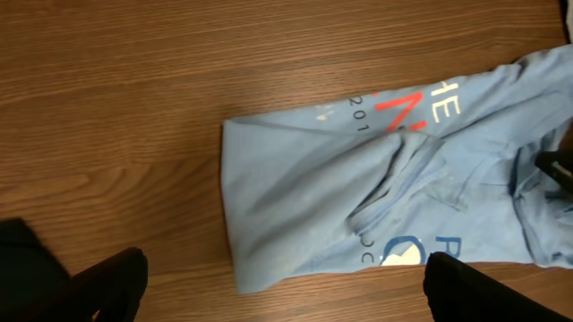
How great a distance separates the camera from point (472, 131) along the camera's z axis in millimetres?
327

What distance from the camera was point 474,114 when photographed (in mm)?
334

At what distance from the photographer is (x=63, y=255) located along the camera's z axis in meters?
0.311

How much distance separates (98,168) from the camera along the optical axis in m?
0.310

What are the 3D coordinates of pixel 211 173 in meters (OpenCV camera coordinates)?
(-0.084, 0.014, 0.322)

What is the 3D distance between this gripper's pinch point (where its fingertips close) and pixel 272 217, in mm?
238

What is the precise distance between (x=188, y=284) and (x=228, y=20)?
29.7 cm

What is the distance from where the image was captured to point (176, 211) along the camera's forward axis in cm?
32.0

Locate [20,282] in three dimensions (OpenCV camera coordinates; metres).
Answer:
(-0.277, 0.125, 0.298)

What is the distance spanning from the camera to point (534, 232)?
0.330 m

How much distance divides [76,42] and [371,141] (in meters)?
0.334

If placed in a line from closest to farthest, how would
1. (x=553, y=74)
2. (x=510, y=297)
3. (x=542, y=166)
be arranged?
(x=510, y=297), (x=542, y=166), (x=553, y=74)

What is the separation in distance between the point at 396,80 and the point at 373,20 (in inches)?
2.85

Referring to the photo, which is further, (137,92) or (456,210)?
(456,210)

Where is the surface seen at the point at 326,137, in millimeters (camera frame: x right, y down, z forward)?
(43, -28, 329)

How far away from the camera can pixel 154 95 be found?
1.020ft

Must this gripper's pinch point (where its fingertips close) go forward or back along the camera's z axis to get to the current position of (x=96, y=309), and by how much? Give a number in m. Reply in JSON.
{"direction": "back", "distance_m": 0.024}

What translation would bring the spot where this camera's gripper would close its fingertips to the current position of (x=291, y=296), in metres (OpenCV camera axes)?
(0.005, 0.124, 0.244)

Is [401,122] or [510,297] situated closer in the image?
[510,297]

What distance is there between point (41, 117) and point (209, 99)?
0.571ft

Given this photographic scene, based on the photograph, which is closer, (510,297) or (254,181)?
(510,297)

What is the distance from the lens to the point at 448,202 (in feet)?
1.079

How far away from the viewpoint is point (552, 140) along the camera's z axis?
33.3 centimetres

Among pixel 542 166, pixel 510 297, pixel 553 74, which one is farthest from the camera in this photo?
pixel 553 74

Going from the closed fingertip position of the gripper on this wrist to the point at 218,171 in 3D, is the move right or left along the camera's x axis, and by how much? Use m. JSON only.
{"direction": "left", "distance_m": 0.075}

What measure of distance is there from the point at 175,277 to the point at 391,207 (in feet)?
0.847

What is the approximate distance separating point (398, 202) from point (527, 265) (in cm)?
20.1
